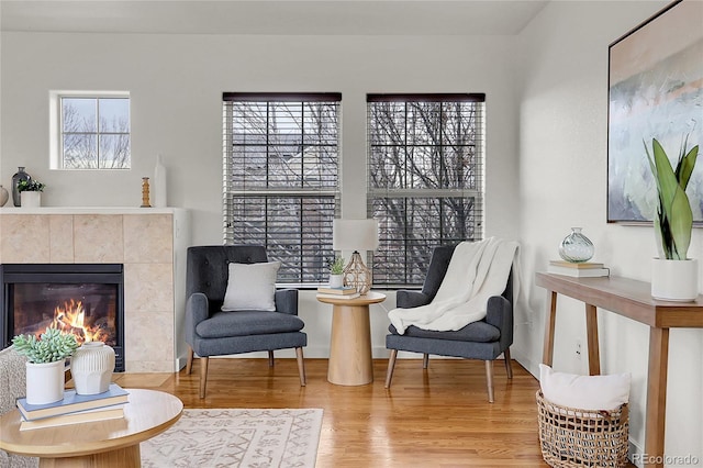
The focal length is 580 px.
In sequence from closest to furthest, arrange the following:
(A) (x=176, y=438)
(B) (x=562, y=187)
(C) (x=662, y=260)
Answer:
(C) (x=662, y=260), (A) (x=176, y=438), (B) (x=562, y=187)

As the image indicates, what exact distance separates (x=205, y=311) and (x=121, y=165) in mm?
1659

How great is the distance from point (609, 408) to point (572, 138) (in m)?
1.71

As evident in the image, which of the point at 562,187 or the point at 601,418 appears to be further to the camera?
the point at 562,187

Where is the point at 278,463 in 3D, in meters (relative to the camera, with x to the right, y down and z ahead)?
(-0.33, 1.05, 2.65)

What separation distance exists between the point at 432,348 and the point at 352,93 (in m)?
2.16

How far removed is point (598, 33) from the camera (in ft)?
10.5

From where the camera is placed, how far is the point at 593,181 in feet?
10.7

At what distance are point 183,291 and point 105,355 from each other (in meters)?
2.60

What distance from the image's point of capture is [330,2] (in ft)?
13.0

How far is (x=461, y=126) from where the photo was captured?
477 cm

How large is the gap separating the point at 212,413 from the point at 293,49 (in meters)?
2.87

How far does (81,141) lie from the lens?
4.74 m

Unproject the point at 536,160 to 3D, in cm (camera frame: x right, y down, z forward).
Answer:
(135, -53, 423)

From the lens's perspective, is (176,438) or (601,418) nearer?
(601,418)

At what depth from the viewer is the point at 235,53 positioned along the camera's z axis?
15.3 ft

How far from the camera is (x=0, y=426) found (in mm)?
1728

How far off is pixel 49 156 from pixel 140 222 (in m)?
1.06

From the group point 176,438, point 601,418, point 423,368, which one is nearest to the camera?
point 601,418

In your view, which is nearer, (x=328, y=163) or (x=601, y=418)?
(x=601, y=418)

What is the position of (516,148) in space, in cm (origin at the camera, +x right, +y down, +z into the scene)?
(133, -69, 468)

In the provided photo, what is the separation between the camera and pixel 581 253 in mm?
3059

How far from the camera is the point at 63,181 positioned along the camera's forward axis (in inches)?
182
